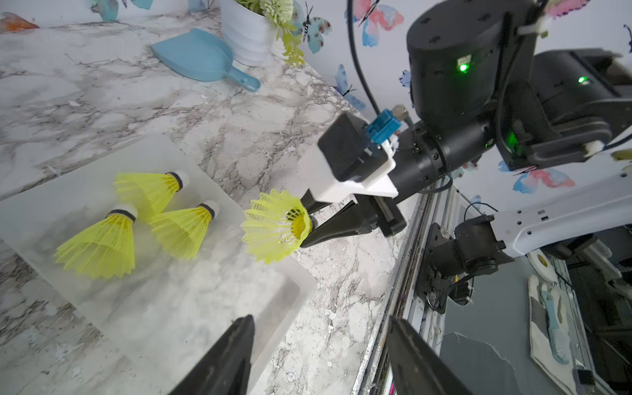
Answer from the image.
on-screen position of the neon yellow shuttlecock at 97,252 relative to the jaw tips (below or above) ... above
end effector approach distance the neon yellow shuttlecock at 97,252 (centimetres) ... 12.5
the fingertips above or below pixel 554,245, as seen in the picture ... below
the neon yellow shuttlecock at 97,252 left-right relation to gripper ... left
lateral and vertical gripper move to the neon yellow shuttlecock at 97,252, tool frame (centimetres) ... left 23.7 / down 6.5
